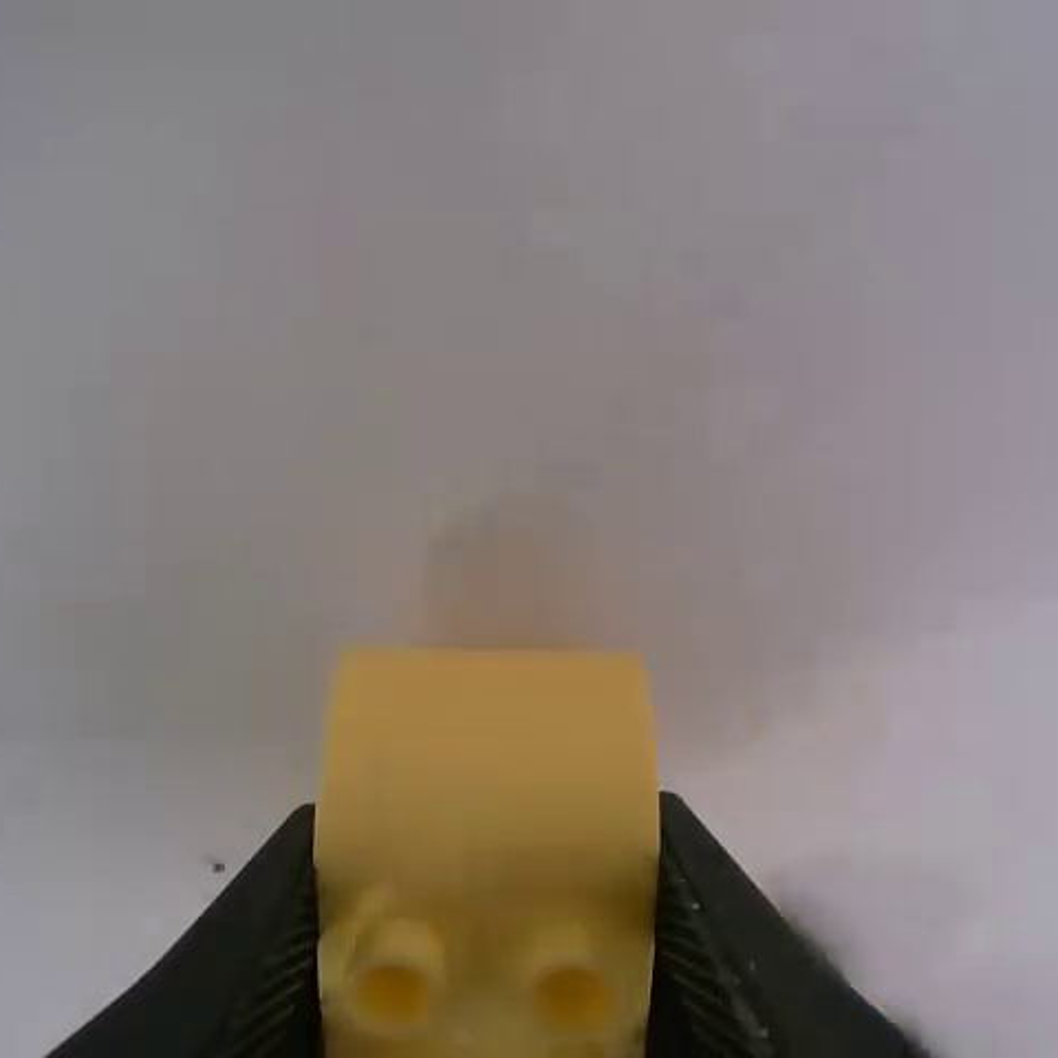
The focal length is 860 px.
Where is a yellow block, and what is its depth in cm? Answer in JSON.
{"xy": [490, 805], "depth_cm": 8.0}
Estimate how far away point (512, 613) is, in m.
0.11
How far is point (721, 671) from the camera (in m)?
0.12
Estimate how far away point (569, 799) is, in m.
0.08
